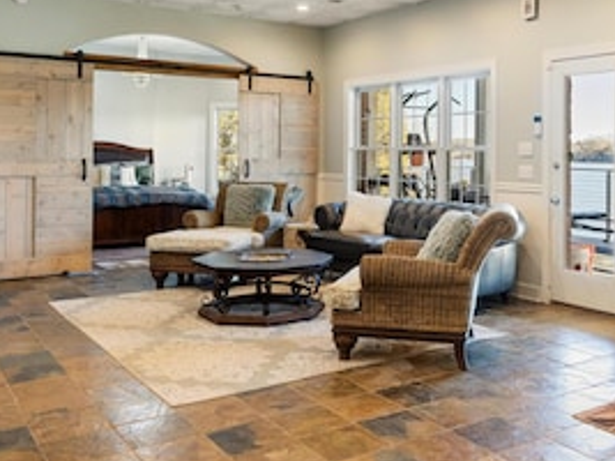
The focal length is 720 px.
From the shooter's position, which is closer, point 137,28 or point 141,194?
point 137,28

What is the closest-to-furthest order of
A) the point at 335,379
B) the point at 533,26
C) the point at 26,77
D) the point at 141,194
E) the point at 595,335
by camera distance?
the point at 335,379, the point at 595,335, the point at 533,26, the point at 26,77, the point at 141,194

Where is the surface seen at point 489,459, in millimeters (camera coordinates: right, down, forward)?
(768, 940, 3056)

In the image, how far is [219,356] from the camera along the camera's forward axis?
4647 mm

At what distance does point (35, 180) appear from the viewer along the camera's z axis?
748 centimetres

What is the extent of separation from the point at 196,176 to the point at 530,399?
9.55 m

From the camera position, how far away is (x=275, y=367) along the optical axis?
4400 millimetres

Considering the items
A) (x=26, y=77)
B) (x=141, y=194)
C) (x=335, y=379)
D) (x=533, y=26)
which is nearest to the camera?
(x=335, y=379)

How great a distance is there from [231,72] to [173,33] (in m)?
0.78

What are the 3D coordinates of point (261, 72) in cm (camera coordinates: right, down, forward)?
(-54, -192, 865)

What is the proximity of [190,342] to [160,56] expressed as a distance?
728 centimetres

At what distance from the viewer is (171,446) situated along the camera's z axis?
11.0 ft

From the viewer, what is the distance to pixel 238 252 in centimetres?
596

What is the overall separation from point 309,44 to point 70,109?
298 cm

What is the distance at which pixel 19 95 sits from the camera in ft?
24.0

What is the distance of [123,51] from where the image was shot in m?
11.2

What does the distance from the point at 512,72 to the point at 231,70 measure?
138 inches

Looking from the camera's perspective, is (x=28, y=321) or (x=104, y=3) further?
(x=104, y=3)

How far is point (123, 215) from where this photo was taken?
32.2 feet

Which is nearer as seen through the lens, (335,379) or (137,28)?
(335,379)

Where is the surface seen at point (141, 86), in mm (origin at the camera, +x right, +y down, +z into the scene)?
(-2683, -2413, 12073)

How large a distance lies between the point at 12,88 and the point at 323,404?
5.10 meters

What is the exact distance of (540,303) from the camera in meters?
6.07
